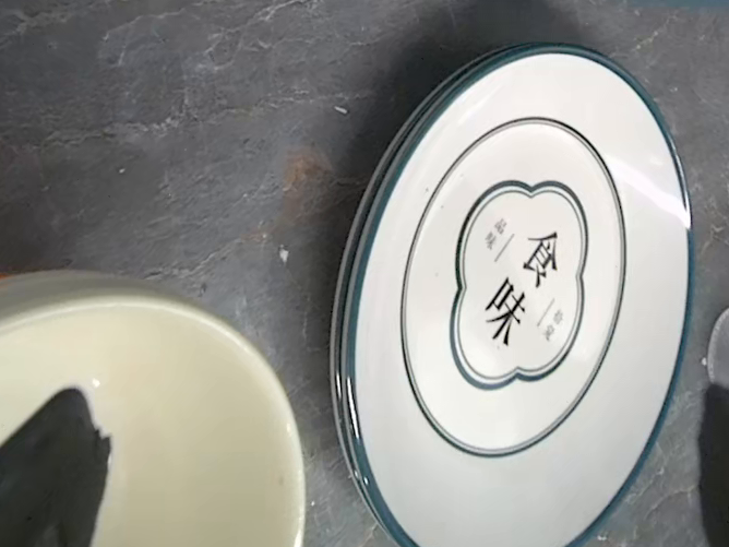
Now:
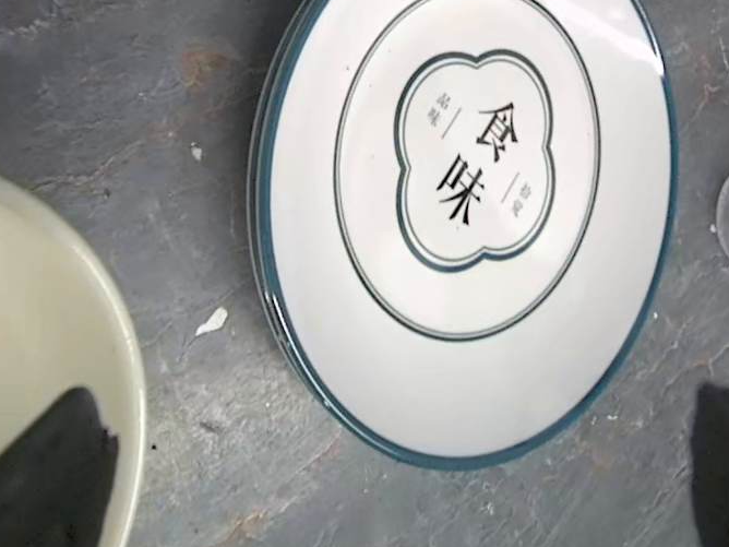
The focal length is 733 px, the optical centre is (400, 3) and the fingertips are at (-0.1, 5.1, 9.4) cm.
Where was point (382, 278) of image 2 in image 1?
[428, 389]
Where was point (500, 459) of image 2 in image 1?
out of view
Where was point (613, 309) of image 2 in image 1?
[622, 439]
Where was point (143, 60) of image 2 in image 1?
[251, 164]
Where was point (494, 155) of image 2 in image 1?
[536, 281]
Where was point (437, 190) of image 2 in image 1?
[485, 310]
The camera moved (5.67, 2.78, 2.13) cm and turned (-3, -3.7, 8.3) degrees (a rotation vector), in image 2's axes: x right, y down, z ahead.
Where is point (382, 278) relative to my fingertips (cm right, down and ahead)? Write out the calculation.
In image 1: (428, 389)
Lens distortion: small
Corrected for the turn = (428, 389) rotated by (3, 3.7, -8.3) degrees = (526, 333)
Disparity in x = 526 - 382 = 144 px
Pixels from centre = 526 - 400 = 126 px
Depth = (focal length * move right - pixels from centre * move ahead) / disparity = (733 * 5.67 - 126 * 2.13) / 144 = (4156.11 - 268.38) / 144 = 3887.73 / 144 = 27.0 cm
Right of the camera ≈ -0.7 cm
Down from the camera ≈ 9.5 cm
From the fingertips = (right, down, depth) - fingertips = (-0.7, 9.5, 27.0) - (-0.1, 5.1, 9.4) = (-0.6, 4.4, 17.6) cm
Between the fingers? no
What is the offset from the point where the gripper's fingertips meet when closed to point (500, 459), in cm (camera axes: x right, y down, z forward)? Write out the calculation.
In image 1: out of view, so can't triangulate
Depth by eye ≈ 27.4 cm
Right of the camera ≈ 3.8 cm
Down from the camera ≈ 15.9 cm
From the fingertips = (right, down, depth) - fingertips = (3.8, 15.9, 27.4) - (-0.1, 5.1, 9.4) = (3.9, 10.8, 18.0) cm
Between the fingers? no
